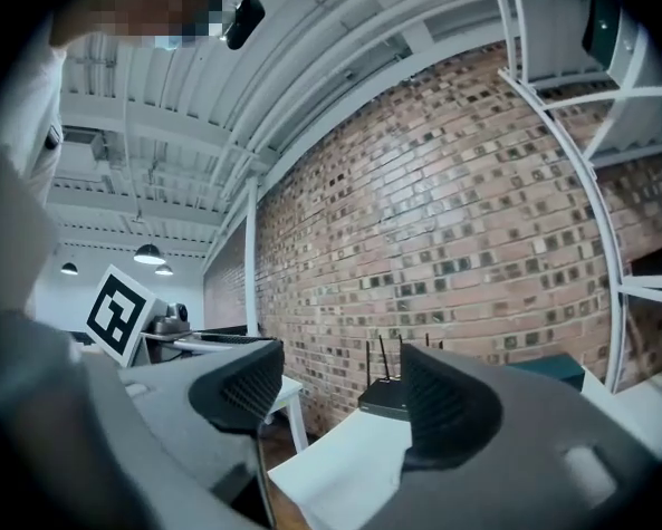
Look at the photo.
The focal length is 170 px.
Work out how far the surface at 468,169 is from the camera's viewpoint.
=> The z-distance from the camera to the surface at 468,169 is 49.3 cm.
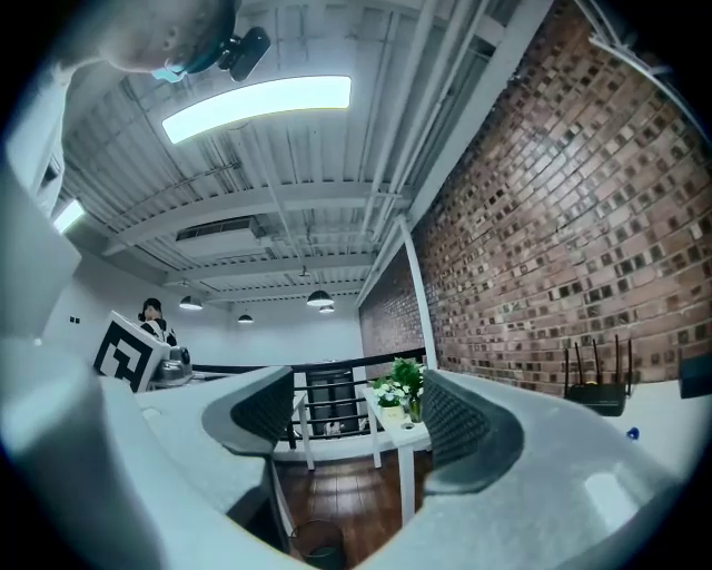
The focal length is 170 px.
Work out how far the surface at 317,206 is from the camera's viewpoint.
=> The z-distance from the camera to the surface at 317,206 is 182.6 cm.
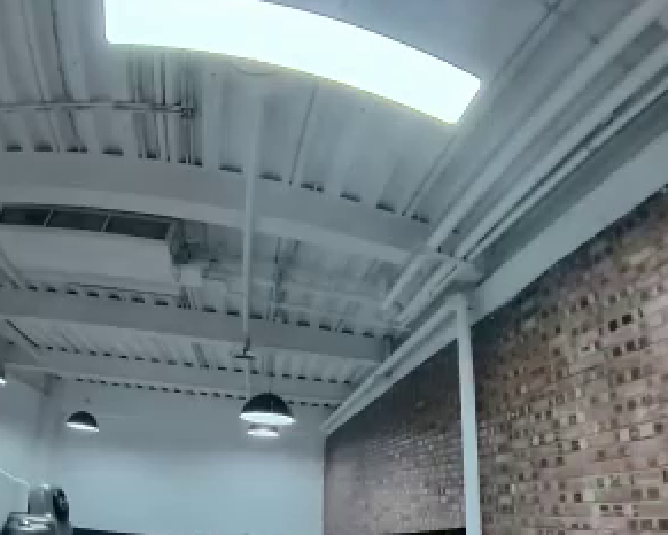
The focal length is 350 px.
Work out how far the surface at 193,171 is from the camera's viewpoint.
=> The z-distance from the camera to the surface at 193,171 is 217.2 cm.
